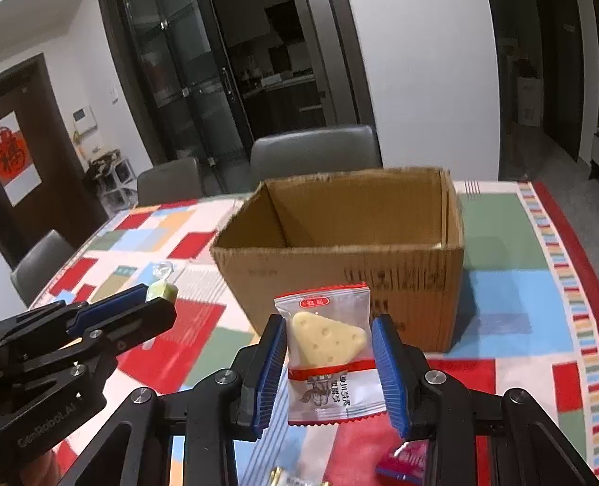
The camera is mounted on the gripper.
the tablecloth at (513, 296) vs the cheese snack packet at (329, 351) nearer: the cheese snack packet
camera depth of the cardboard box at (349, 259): 222 millimeters
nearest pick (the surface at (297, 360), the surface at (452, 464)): the surface at (452, 464)
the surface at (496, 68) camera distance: 847 millimeters
